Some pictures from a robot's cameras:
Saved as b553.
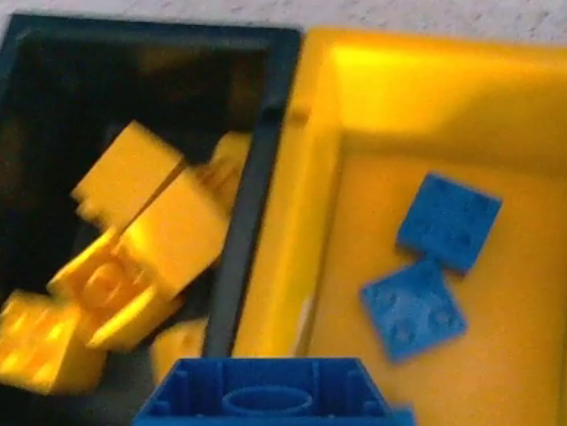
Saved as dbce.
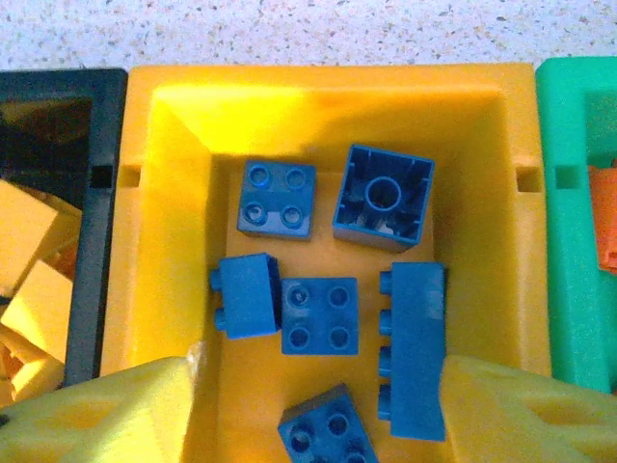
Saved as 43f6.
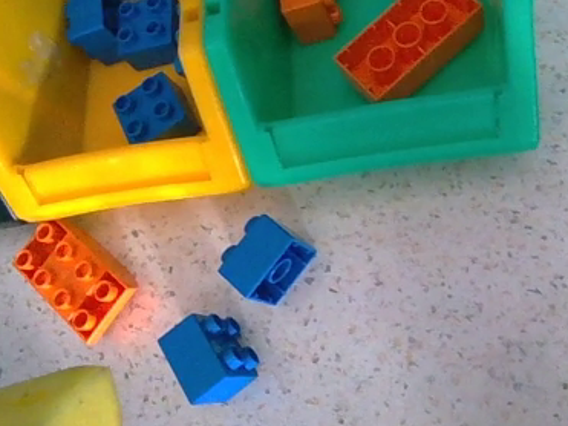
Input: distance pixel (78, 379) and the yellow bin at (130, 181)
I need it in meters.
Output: It's about 0.193 m.
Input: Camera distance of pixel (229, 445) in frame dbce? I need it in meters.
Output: Its depth is about 0.167 m.
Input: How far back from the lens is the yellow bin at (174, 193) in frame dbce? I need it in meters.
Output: Roughly 0.124 m.
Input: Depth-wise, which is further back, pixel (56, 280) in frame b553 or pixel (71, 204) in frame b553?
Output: Pixel (71, 204) in frame b553, by depth.
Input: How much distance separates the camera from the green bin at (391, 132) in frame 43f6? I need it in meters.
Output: The camera is 0.233 m from the green bin at (391, 132) in frame 43f6.
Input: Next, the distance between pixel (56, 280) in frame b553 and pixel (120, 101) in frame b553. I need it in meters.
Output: About 0.088 m.
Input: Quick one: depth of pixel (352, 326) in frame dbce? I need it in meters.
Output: 0.153 m from the camera.
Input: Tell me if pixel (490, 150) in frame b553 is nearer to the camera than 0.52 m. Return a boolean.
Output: true
